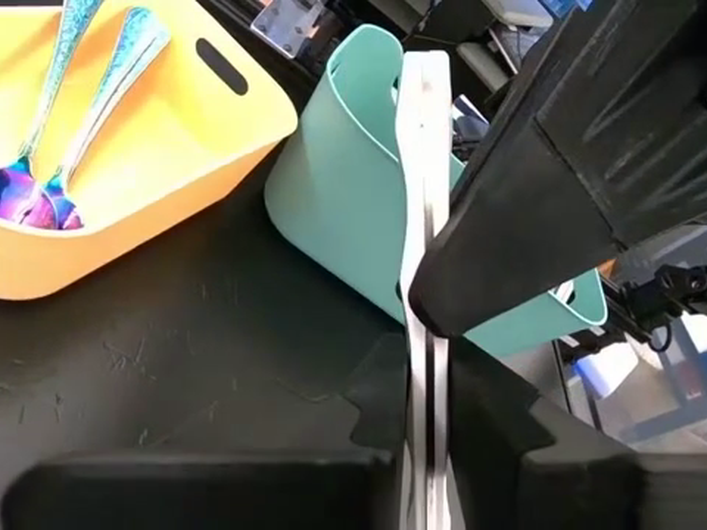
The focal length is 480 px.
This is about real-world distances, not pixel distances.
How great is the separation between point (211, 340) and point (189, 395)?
3.5 centimetres

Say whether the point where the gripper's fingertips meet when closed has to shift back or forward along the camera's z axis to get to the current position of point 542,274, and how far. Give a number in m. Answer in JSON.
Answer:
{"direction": "back", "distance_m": 0.026}

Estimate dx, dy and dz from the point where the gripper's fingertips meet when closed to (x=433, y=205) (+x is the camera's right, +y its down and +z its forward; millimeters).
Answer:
(0, -32, -17)

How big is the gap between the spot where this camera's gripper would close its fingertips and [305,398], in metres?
0.19

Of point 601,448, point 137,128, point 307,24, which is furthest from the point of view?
point 307,24

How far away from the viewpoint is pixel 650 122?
74mm

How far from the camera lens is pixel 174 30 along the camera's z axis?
321 mm

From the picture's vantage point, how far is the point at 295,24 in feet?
1.68

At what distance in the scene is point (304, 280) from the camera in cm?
34.2

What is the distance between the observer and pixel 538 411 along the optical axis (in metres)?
0.07

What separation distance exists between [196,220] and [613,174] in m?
0.28

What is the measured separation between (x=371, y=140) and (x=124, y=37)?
174 millimetres

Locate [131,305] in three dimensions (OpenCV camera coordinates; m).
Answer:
(-0.115, 0.021, 0.253)

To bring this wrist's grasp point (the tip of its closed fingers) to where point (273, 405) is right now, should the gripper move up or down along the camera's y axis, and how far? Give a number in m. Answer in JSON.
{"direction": "down", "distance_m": 0.058}

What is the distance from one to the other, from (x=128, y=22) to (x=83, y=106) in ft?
0.23

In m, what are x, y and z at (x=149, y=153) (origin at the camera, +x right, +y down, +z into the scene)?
(-0.133, -0.073, 0.317)

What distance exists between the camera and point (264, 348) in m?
0.29

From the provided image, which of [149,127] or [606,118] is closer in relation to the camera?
[606,118]

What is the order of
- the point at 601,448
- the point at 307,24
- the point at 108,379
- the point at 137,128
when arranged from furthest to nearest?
the point at 307,24
the point at 137,128
the point at 108,379
the point at 601,448

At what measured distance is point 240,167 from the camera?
279mm

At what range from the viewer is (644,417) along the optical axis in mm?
2010

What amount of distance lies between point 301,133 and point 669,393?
241.5cm

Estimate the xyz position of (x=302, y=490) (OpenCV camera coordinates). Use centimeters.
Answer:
(-0.4, 1.7, 3.5)

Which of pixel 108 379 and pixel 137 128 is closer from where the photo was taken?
pixel 108 379

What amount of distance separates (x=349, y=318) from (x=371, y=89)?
0.22 metres

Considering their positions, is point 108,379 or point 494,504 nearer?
point 494,504

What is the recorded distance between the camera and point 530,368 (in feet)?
1.55
